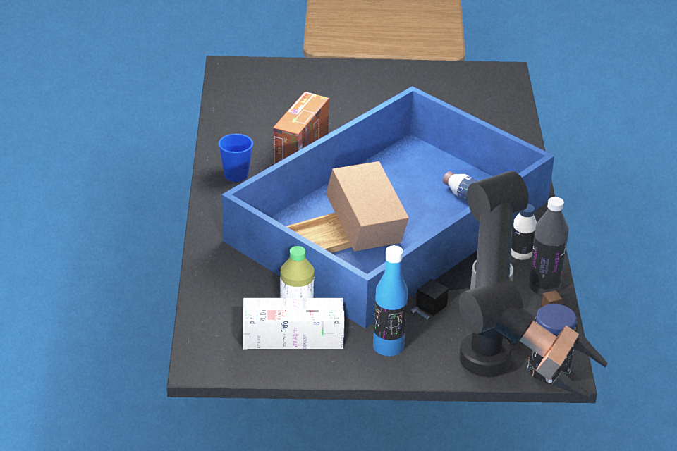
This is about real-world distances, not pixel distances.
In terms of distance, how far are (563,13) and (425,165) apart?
202.7cm

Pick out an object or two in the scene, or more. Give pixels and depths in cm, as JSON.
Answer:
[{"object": "box", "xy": [300, 125], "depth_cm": 333.8}]

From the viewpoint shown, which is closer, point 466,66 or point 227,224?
point 227,224

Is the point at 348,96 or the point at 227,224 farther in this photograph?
the point at 348,96

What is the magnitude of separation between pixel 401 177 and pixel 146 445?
86.7cm

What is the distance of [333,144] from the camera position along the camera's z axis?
329.4 centimetres

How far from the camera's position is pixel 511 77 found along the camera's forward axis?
3.733 metres

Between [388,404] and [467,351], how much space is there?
831 mm

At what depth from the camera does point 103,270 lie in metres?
4.037

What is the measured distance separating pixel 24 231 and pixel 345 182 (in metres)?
1.352

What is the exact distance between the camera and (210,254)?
3.129 metres

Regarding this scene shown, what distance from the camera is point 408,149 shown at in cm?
345.6

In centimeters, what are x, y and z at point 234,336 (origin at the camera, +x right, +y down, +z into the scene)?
(-20.1, 21.4, 292.4)

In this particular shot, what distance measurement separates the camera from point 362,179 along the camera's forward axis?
124.34 inches

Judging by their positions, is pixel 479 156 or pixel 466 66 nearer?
pixel 479 156

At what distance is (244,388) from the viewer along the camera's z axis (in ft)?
9.217

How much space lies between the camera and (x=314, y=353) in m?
2.891

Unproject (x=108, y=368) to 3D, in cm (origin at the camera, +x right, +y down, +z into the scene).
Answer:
(-56.5, 35.3, 372.8)
